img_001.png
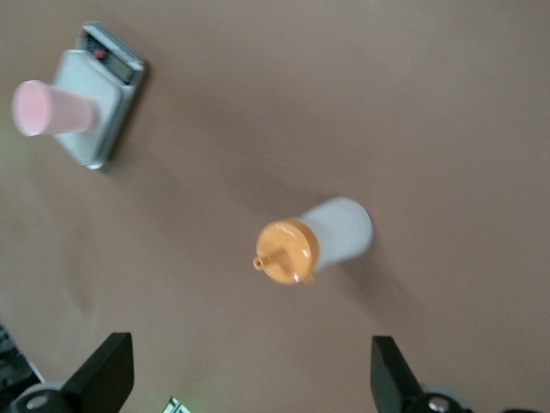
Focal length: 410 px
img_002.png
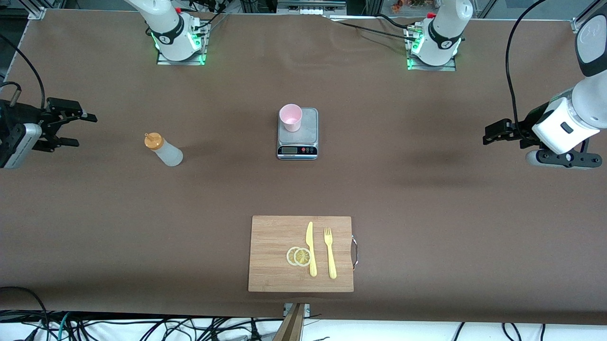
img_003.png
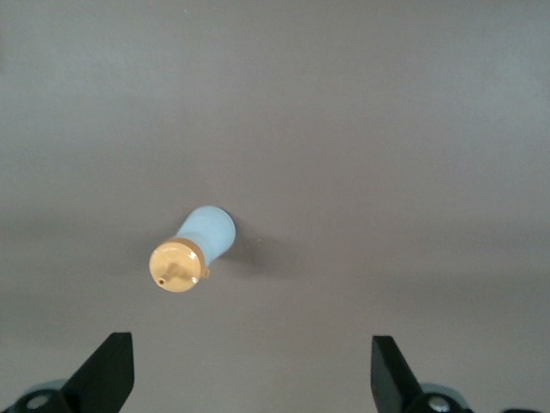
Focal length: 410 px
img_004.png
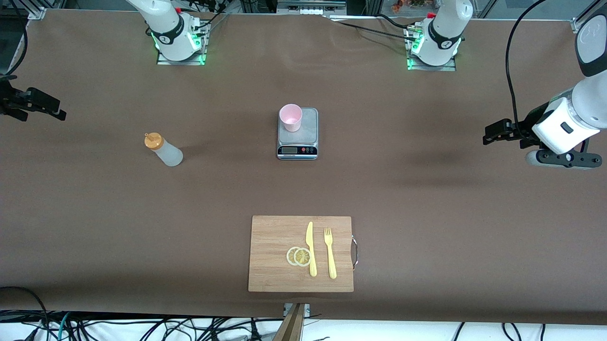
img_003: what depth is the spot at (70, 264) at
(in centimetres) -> 59.7 centimetres
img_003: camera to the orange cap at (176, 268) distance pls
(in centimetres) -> 41.1 centimetres
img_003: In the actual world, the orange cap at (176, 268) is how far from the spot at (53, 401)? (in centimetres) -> 30.9 centimetres
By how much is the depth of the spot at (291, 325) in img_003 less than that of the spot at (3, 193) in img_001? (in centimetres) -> 25.9 centimetres
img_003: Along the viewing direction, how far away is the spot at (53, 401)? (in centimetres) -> 10.5 centimetres
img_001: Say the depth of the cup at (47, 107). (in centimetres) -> 55.6 centimetres
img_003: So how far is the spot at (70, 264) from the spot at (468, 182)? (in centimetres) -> 56.9 centimetres
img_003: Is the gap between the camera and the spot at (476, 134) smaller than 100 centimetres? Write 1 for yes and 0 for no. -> 1
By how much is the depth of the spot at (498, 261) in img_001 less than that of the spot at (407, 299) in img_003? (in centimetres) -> 15.7 centimetres
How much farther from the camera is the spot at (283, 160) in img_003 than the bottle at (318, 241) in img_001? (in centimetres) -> 18.5 centimetres
